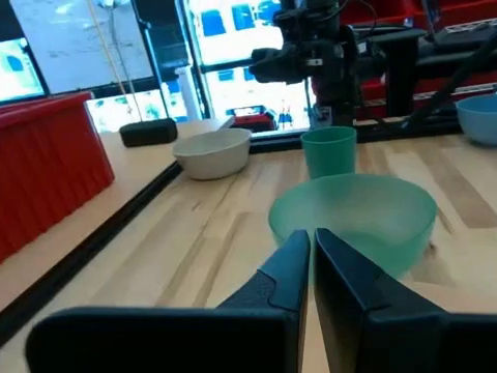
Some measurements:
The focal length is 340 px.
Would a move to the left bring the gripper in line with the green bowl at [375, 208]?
no
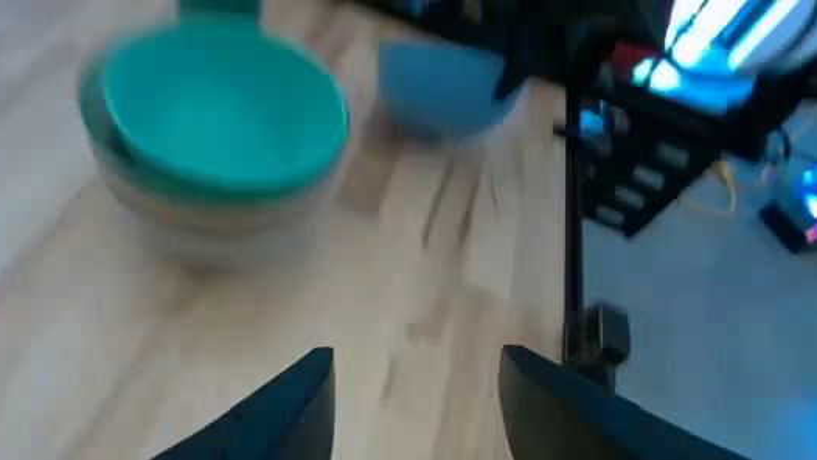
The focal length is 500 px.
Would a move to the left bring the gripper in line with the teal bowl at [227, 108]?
yes
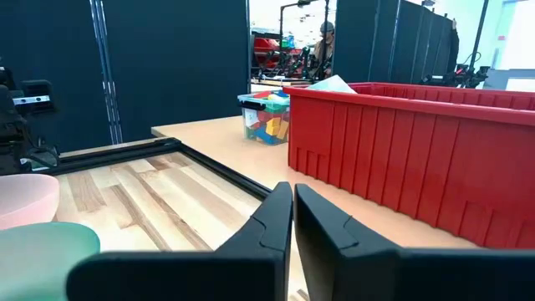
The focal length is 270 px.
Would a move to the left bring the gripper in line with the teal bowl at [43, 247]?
yes
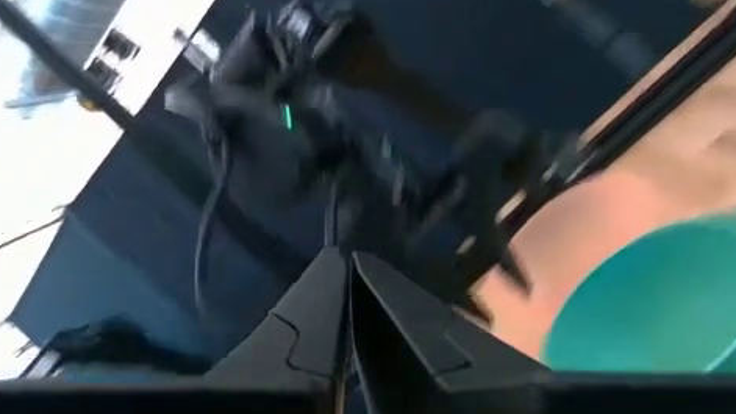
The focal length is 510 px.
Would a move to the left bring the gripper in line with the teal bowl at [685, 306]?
no
